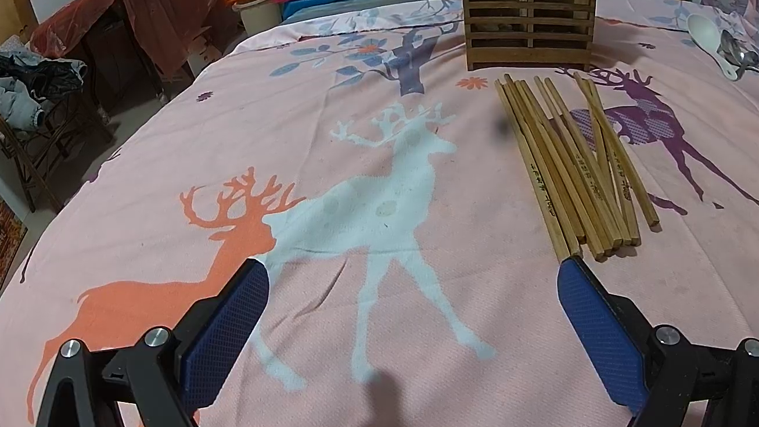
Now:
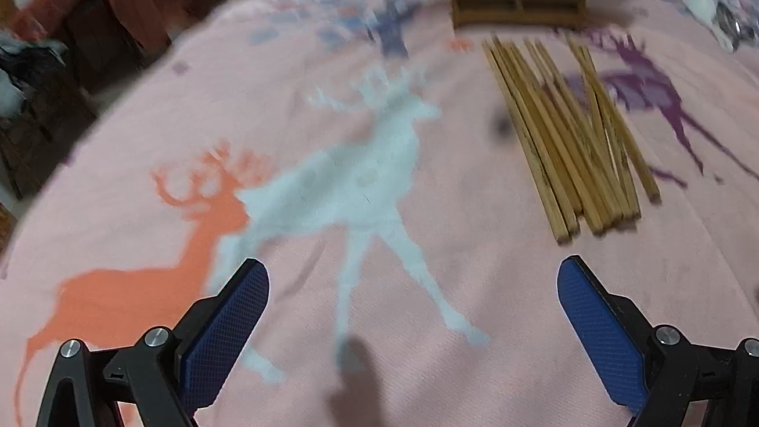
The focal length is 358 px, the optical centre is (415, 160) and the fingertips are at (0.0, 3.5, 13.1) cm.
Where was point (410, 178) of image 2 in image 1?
[427, 209]
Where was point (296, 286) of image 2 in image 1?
[318, 303]
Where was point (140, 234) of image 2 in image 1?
[166, 251]
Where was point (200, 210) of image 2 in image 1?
[226, 231]
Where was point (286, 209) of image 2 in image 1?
[309, 234]
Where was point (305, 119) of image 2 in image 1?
[327, 151]
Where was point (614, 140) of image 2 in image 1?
[617, 172]
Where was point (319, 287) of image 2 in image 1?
[340, 304]
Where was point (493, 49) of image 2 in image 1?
[505, 85]
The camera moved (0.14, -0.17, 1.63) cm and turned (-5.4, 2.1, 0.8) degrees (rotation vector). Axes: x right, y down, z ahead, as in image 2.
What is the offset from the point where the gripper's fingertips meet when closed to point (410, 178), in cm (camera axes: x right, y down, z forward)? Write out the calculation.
In image 1: (427, 209)
Lens distortion: small
With the camera's turn undone = (427, 209) rotated by (5.4, -2.1, -0.8) degrees = (414, 175)
Parallax in x = 414 - 410 = 4 px, too small to triangulate
Estimated depth ≈ 19.5 cm
Right of the camera = (x - centre x) · depth / focal length = (410 - 415) · 19.5 / 358 = -0.3 cm
Down from the camera = (y - centre y) · depth / focal length = (178 - 160) · 19.5 / 358 = 1.0 cm
Offset = (right, down, depth) - fingertips = (-0.3, 1.0, 19.5) - (0.0, 3.5, 13.1) = (-0.3, -2.5, 6.4) cm
If I closed now, would that point be between the fingertips? no
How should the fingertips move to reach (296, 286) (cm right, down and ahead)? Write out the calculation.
In image 1: (318, 303)
Lens distortion: too large to triangulate
Estimated depth ≈ 14.9 cm
Right of the camera ≈ -5.4 cm
Down from the camera ≈ 5.7 cm
Offset = (right, down, depth) - fingertips = (-5.4, 5.7, 14.9) - (0.0, 3.5, 13.1) = (-5.4, 2.2, 1.8) cm
If I closed now, would that point be between the fingertips? no
